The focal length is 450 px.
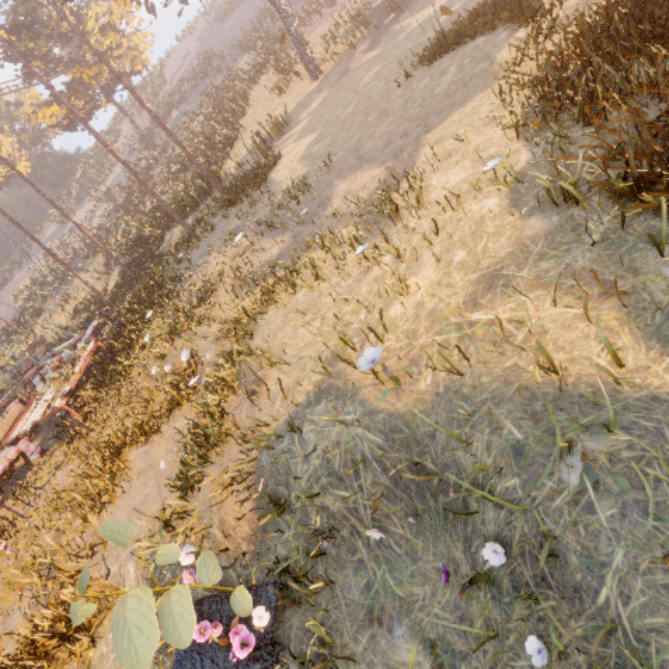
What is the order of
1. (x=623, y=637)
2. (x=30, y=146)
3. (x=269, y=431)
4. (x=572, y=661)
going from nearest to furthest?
(x=623, y=637) → (x=572, y=661) → (x=269, y=431) → (x=30, y=146)

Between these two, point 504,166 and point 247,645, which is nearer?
point 247,645

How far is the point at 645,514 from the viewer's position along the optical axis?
220 cm

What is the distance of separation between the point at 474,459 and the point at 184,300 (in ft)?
33.3

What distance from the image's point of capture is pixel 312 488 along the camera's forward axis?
4249mm

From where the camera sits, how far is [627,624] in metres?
2.20

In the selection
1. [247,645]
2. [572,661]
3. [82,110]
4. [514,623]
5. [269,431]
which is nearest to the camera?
[572,661]

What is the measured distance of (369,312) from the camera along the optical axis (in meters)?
4.98

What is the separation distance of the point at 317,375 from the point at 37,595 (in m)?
5.46

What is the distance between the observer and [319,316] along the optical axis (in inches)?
231

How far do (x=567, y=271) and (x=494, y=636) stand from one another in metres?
2.50

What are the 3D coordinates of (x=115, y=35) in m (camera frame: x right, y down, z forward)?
(-16.85, -23.01, 31.69)

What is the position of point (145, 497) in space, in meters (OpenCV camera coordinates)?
(-2.81, 2.37, 6.75)

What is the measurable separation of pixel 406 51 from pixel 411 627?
15529 mm

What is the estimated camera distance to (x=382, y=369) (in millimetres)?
4161

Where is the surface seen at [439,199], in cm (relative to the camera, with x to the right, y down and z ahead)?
(138, -181, 588)

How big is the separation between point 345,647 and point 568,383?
2.73m

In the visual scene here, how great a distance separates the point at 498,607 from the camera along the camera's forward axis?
303 centimetres

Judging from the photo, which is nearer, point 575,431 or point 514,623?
point 575,431

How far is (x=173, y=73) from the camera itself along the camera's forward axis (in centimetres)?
5513

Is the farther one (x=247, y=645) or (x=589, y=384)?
(x=247, y=645)

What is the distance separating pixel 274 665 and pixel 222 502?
152 cm

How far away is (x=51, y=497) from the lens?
8.92 metres
